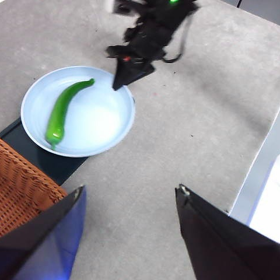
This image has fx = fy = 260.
measured fingertip distance to the plate located at (99, 122): 43.1 cm
